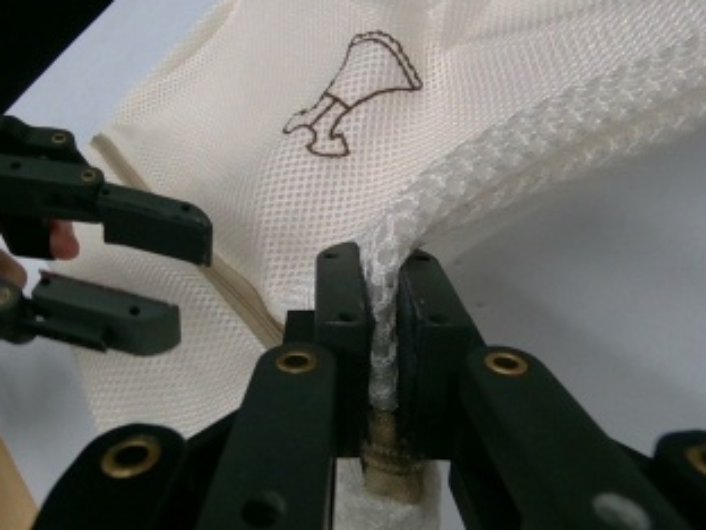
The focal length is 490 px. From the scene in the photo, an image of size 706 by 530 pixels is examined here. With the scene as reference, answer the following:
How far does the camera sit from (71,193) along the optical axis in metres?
0.167

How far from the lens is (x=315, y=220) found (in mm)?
225

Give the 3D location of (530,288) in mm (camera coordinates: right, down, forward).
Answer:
(67, 9, 191)

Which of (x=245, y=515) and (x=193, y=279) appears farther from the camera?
(x=193, y=279)

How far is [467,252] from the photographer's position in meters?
0.207

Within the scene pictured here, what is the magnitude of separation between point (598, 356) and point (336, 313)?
0.412 feet

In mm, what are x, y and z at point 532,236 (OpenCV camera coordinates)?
(72, -11, 200)

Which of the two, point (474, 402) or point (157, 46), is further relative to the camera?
point (157, 46)

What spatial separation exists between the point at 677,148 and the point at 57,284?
225 mm

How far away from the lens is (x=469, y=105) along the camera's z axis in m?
0.227

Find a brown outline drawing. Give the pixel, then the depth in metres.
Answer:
(349, 91), 0.255 metres

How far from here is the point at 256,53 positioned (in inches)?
12.24

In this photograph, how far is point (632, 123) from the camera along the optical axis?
0.122 m

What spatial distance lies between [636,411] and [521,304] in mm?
50

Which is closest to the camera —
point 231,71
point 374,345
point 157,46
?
point 374,345

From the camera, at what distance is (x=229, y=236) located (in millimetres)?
249

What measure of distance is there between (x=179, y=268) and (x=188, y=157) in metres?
0.092

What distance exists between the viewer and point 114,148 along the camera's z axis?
13.34 inches
